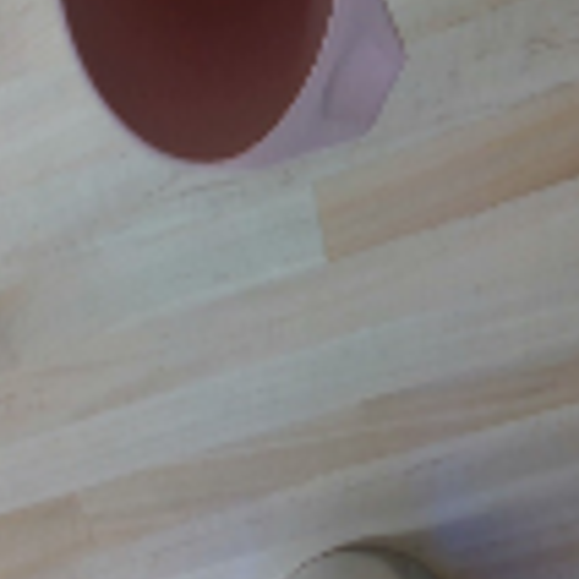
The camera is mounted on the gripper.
How far away does the point at (461, 439) sit from the point where this was shot in mm? Roughly is fine. Say it as you would aloud.
Answer:
Three hundred seventy-two millimetres.
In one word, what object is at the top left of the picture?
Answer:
Mug
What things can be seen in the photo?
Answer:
Pink mug, wooden surface, rounded object at the bottom edge
Tell me which of the pink mug at pixel (215, 35) and the point at (477, 133) sits nearer to the lens.
Answer:
The pink mug at pixel (215, 35).
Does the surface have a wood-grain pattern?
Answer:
Yes, it does
